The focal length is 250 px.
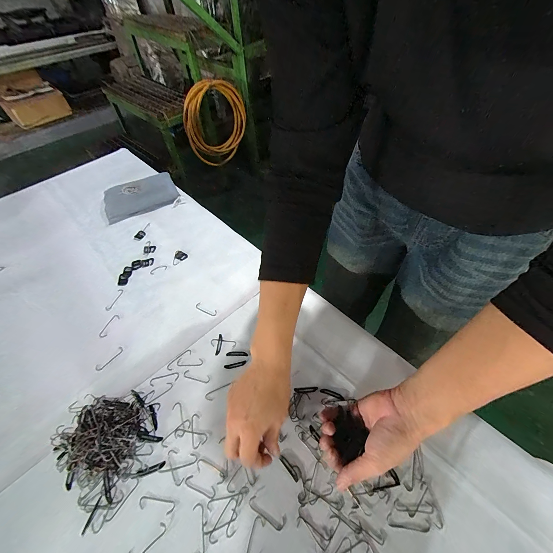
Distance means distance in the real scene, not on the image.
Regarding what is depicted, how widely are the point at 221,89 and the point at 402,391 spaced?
161.9 centimetres

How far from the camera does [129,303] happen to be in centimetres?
46.3

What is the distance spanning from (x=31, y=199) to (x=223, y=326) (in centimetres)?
65.1

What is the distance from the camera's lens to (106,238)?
0.567 meters

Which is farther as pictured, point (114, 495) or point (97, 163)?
point (97, 163)

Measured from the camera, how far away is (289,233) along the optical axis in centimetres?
32.4

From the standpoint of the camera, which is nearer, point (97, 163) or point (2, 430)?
point (2, 430)

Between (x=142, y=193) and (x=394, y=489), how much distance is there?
0.735 metres

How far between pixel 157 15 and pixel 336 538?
2796 millimetres

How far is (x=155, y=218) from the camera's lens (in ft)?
1.973

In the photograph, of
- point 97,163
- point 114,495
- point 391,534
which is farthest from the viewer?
point 97,163

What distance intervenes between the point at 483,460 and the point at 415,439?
139 millimetres

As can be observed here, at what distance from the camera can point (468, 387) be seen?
0.236m

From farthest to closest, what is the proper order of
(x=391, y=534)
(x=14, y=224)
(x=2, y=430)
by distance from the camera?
(x=14, y=224)
(x=2, y=430)
(x=391, y=534)

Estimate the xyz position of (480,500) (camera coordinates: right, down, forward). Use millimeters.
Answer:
(232, 254, 290)

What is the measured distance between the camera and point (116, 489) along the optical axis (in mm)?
306

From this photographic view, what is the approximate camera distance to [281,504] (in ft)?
0.960

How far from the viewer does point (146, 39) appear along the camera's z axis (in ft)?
5.948

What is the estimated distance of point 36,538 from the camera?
0.286 meters

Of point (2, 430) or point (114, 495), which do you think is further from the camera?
point (2, 430)

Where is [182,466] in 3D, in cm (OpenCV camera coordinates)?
(-11.7, 23.7, 31.8)

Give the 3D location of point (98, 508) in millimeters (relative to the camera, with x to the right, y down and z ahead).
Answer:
(-207, 269, 295)

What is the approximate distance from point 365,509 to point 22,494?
1.345ft
